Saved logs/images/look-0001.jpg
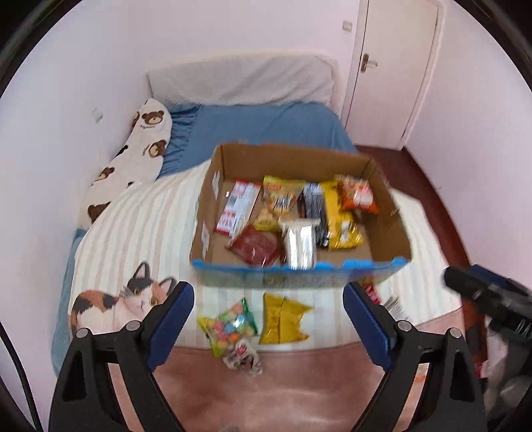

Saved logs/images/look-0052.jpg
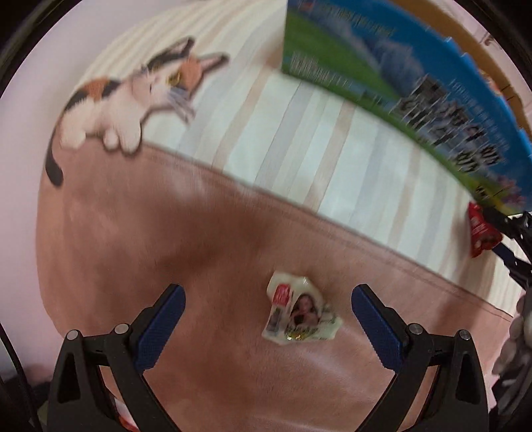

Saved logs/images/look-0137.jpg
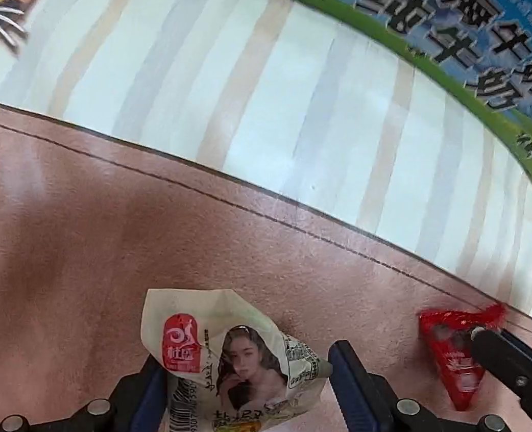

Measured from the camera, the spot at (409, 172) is 15.5 centimetres away.
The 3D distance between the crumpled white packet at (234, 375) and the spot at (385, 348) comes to 10.2 centimetres.
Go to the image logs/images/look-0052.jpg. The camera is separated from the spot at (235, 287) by 17.6 centimetres.
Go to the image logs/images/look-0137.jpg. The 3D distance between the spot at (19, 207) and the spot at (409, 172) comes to 19.6 centimetres.
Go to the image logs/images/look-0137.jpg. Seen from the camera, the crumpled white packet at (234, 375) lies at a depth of 8.5 centimetres.
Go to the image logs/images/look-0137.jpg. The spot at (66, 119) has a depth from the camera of 12.1 centimetres.
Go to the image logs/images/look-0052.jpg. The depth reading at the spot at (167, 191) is 17.3 centimetres.
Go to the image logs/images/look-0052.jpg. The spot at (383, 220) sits 16.5 centimetres from the camera.
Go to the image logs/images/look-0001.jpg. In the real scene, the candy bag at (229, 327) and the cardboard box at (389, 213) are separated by 34.9 centimetres, point to point.
